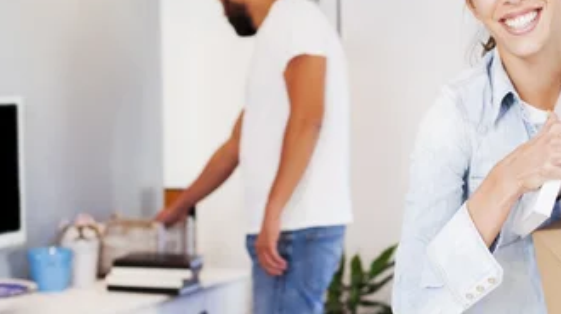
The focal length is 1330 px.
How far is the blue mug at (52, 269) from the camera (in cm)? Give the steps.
Edges: (50, 245), (50, 292)
Physical size ≈ 13.5 cm
Size in the image = 292 - 245 = 47 px
Depth = focal length · physical size / size in the image = 1330 · 13.5 / 47 = 382.0 cm
